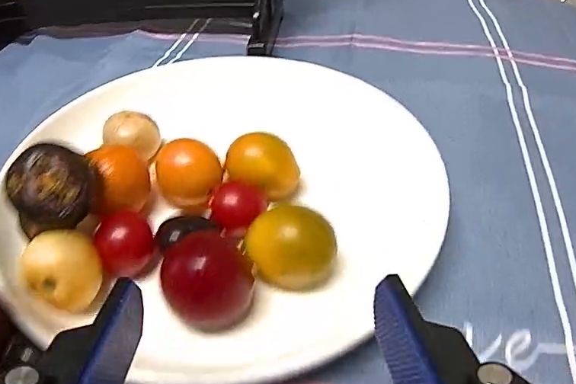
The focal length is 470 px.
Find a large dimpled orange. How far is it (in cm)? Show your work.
Pixel: (188, 168)
Opposite edges: (169, 201), (203, 143)
Span in the image = √((203 − 169)² + (201 − 143)²) = 67 px
Actual span ≈ 3.6 cm
Distance from the camera = focal length × actual span ÷ span in the image = 470 × 3.6 ÷ 67 = 25.3 cm
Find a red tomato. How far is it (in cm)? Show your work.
Pixel: (124, 244)
Opposite edges: (112, 214), (138, 273)
Span in the image = √((138 − 112)² + (273 − 214)²) = 64 px
Actual span ≈ 3.1 cm
Distance from the camera = focal length × actual span ÷ span in the image = 470 × 3.1 ÷ 64 = 22.8 cm
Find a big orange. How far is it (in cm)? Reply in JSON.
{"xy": [124, 186], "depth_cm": 23.4}
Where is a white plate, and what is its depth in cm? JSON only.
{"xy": [374, 175], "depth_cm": 26.7}
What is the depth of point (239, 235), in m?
0.23
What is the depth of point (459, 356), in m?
0.08
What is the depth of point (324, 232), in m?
0.20
